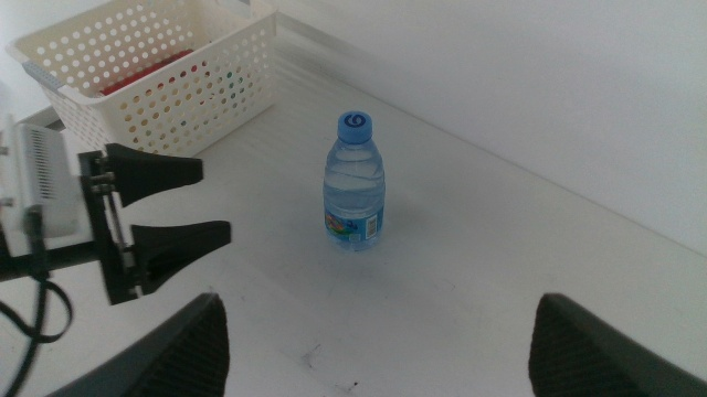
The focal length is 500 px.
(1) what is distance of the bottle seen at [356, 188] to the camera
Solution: approx. 19 in
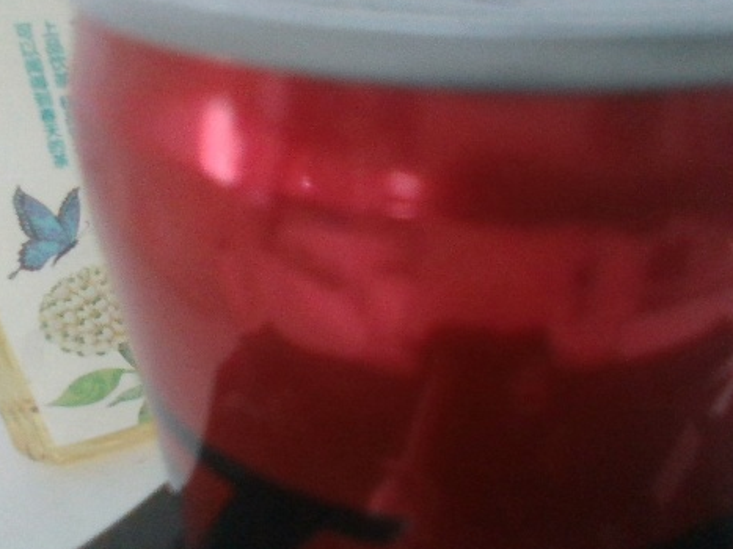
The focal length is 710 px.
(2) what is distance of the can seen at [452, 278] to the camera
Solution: approx. 11 in
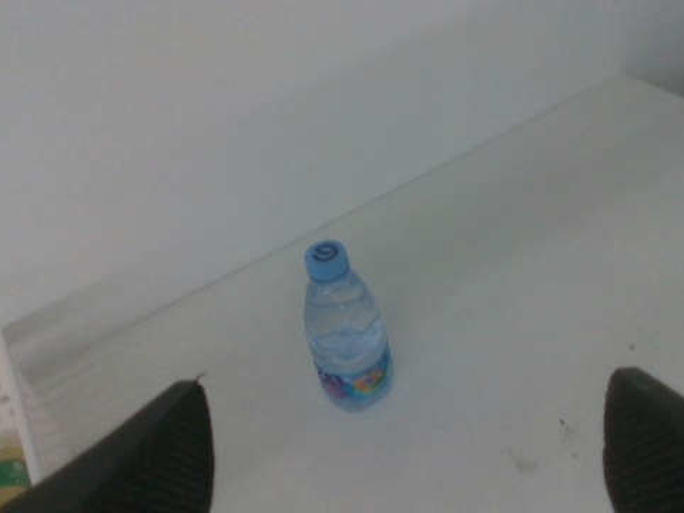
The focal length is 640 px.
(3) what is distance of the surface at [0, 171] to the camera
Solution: approx. 22 in
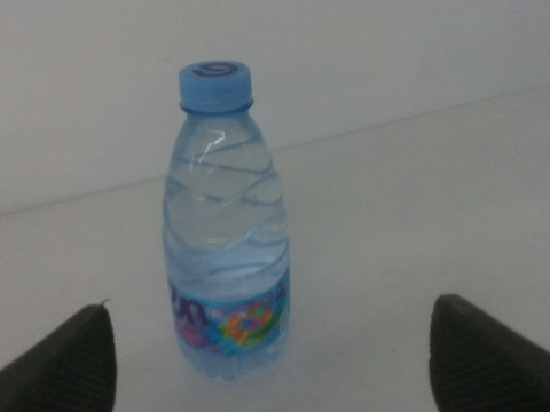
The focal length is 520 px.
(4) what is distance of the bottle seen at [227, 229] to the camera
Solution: approx. 9 in
